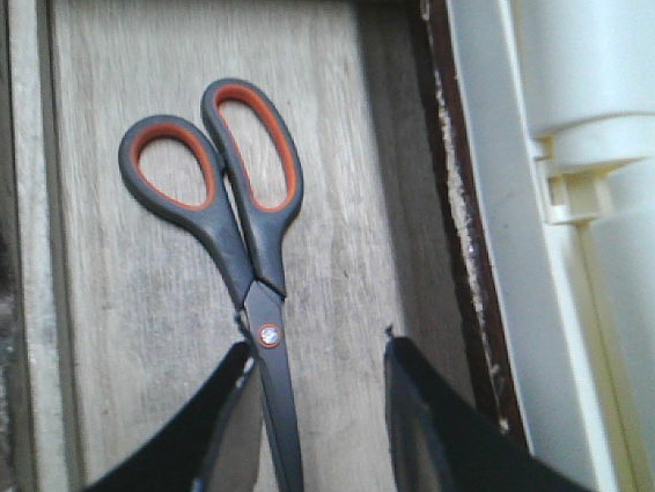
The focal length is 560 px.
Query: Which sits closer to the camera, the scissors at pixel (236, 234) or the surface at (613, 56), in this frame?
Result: The nearer one is the surface at (613, 56).
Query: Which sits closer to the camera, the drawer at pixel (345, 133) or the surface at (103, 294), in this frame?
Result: The nearer one is the surface at (103, 294).
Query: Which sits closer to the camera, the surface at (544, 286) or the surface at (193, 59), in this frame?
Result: The nearer one is the surface at (544, 286).
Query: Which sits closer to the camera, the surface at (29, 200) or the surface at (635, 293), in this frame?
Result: The nearer one is the surface at (635, 293).
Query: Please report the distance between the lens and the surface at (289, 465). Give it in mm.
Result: 236 mm or so.
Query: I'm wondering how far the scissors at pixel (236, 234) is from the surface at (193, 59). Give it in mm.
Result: Around 89 mm, point to point.
